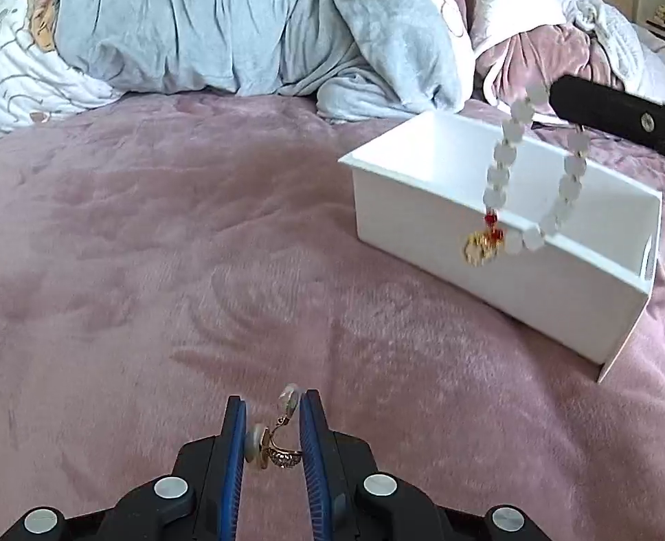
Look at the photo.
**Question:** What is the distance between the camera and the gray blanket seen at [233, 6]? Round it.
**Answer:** 0.70 m

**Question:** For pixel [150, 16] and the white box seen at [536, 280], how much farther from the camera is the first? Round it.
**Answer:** 0.35 m

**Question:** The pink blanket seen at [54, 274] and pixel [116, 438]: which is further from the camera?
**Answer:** The pink blanket seen at [54, 274]

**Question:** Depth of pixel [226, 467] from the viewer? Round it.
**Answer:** 0.08 m

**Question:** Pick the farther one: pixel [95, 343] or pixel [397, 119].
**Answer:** Pixel [397, 119]

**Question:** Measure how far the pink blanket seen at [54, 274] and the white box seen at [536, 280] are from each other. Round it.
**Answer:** 0.47 m

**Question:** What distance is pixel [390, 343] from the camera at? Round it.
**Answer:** 0.33 m

